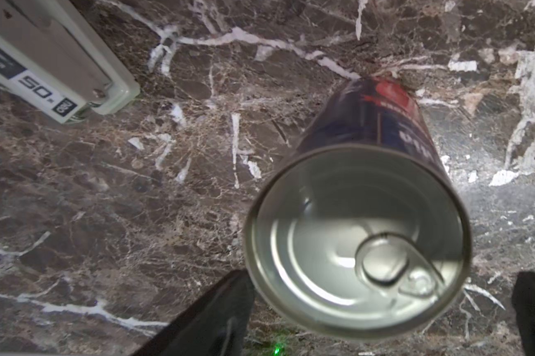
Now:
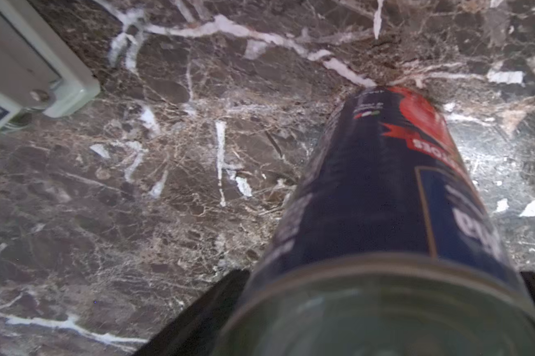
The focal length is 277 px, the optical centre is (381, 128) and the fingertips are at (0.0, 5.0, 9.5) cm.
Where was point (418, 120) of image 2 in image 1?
[388, 94]
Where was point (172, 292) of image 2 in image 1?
[191, 273]
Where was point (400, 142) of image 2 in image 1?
[370, 103]
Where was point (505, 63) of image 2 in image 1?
[461, 55]
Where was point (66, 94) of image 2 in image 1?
[115, 94]
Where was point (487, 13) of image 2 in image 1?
[443, 16]
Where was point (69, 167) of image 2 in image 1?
[110, 159]
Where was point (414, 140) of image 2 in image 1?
[382, 102]
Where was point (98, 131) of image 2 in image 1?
[136, 126]
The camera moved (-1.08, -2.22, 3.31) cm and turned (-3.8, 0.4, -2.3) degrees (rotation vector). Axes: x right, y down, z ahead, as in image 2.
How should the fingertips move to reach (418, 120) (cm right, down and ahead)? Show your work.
Same point in image 1: (388, 94)
Lens distortion: small
Corrected for the turn = (388, 94) rotated by (3.8, -0.4, 2.3) degrees = (388, 75)
Shift in y = 75 - 120 = -45 px
Pixels from centre = 75 - 128 = -53 px
Depth = (focal length * move down - pixels from centre * move ahead) / shift = (277 * (-2.22) - (-53) * 3.31) / (-45) = (-614.94 - (-175.43)) / (-45) = -439.51 / (-45) = 9.8 cm
Right of the camera = (x - centre x) * depth / focal length = (418 - 381) * 9.8 / 277 = 1.3 cm
Down from the camera = (y - centre y) * depth / focal length = (120 - 128) * 9.8 / 277 = -0.3 cm
From the fingertips = (right, down, depth) - fingertips = (1.3, -0.3, 9.8) - (0.0, 5.0, 9.5) = (1.3, -5.3, 0.3) cm
Is that point where the fingertips would close? no
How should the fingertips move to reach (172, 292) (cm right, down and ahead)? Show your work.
Same point in image 1: (191, 273)
Lens distortion: small
Corrected for the turn = (191, 273) rotated by (3.8, -0.4, 2.3) degrees = (189, 244)
Shift in y = 244 - 292 = -48 px
Pixels from centre = 244 - 128 = 116 px
Depth = (focal length * move down - pixels from centre * move ahead) / shift = (277 * (-2.22) - 116 * 3.31) / (-48) = (-614.94 - 383.96) / (-48) = -998.9 / (-48) = 20.8 cm
Right of the camera ~ -15.7 cm
Down from the camera ~ 11.6 cm
From the fingertips = (right, down, depth) - fingertips = (-15.7, 11.6, 20.8) - (0.0, 5.0, 9.5) = (-15.7, 6.6, 11.3) cm
Is that point where the fingertips would close? no
